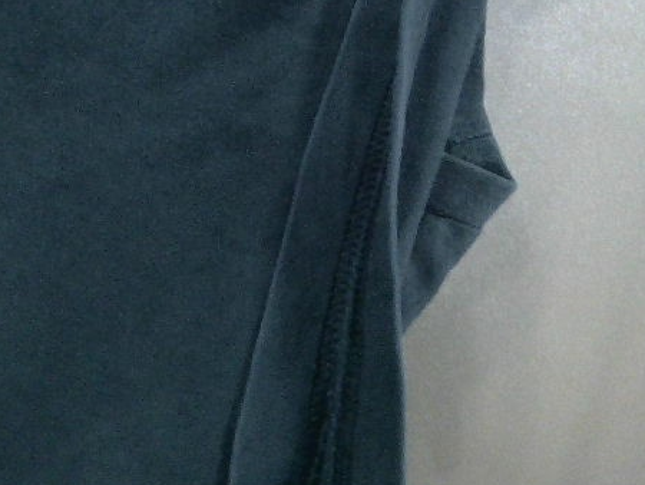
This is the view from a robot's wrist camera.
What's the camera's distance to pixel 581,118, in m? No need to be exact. 0.20 m
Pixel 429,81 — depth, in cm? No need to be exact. 17 cm
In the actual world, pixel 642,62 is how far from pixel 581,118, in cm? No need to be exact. 3 cm
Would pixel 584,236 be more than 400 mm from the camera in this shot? nope
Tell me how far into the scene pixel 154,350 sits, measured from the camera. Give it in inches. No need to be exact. 6 in
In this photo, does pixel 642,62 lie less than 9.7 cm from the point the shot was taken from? nope
